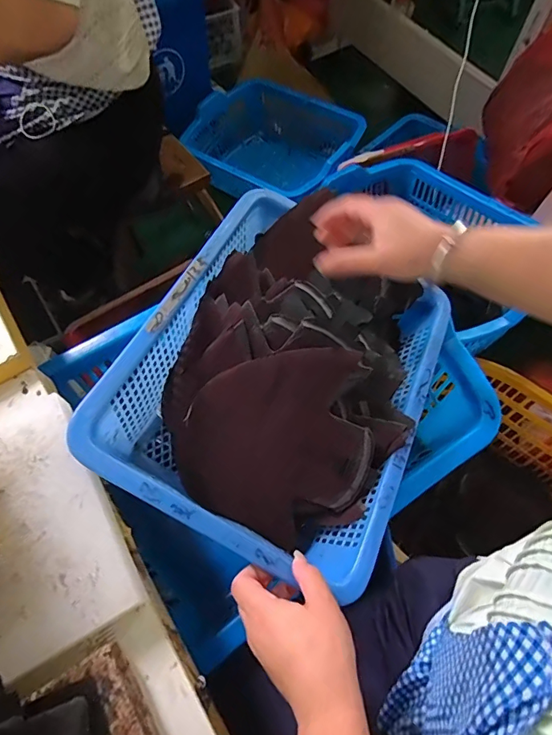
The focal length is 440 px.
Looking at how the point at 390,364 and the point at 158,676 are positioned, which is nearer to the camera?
the point at 158,676

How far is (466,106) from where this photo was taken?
1.441m

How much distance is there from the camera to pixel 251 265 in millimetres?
493

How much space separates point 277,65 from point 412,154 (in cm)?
89.8

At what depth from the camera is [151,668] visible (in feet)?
1.096

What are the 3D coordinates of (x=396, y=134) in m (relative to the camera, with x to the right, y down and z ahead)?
(0.349, -0.680, 1.278)

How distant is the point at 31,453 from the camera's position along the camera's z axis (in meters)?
0.372

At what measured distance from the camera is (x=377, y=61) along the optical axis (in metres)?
1.581

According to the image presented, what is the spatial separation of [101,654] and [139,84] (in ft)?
2.647

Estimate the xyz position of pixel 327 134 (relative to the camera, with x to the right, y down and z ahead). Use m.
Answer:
(0.177, -0.798, 1.504)

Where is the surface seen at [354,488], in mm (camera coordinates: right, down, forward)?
(80, 122, 444)

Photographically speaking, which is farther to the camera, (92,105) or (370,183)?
(370,183)

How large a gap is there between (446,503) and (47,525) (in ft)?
2.911

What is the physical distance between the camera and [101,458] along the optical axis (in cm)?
36.9

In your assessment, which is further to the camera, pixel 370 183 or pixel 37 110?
pixel 370 183

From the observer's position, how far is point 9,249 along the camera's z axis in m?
1.119

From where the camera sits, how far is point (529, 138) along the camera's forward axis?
1.035m

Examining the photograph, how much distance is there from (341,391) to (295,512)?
0.435 ft

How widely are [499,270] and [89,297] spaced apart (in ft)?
3.997

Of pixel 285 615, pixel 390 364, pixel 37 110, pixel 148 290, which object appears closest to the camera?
pixel 285 615

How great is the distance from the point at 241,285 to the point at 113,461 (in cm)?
22.9

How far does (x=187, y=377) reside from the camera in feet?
1.542

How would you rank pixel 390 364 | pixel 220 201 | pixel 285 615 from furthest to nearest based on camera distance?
pixel 220 201 > pixel 390 364 > pixel 285 615
